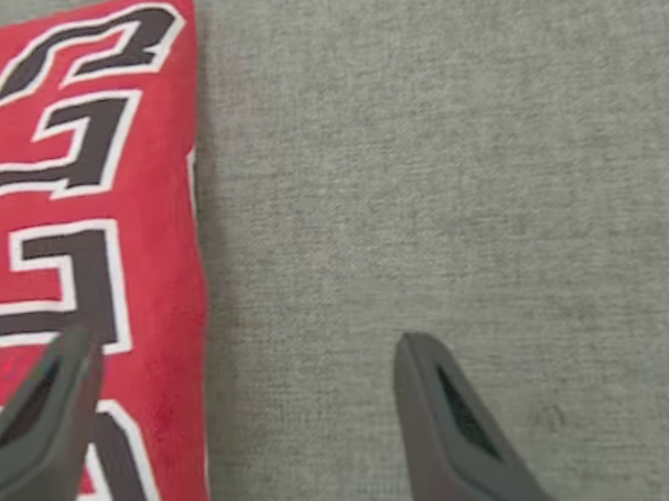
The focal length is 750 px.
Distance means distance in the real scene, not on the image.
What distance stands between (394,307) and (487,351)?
0.021 meters

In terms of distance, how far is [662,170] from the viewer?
0.537 ft

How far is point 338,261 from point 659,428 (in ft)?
0.238

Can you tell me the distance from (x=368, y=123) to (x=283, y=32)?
3.6 centimetres

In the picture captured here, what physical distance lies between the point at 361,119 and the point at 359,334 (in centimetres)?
5.2

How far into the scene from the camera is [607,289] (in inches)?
6.30

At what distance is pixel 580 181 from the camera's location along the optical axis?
0.167 meters

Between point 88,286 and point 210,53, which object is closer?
point 88,286

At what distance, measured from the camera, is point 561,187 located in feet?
0.548

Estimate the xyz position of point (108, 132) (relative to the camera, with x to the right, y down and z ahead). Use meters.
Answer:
(-0.050, -0.026, 0.163)

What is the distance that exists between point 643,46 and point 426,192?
0.186ft

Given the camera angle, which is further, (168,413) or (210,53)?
(210,53)

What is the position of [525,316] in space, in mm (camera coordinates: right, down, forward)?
(39, 14, 162)

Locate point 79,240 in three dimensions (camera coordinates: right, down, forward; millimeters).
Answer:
(-51, -2, 147)

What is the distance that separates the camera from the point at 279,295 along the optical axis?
17.3 cm

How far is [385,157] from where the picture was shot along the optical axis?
0.580ft

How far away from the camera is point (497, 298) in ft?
0.537

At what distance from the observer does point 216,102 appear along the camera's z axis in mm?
191

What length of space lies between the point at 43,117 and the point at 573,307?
123mm

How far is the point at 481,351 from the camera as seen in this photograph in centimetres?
16.1
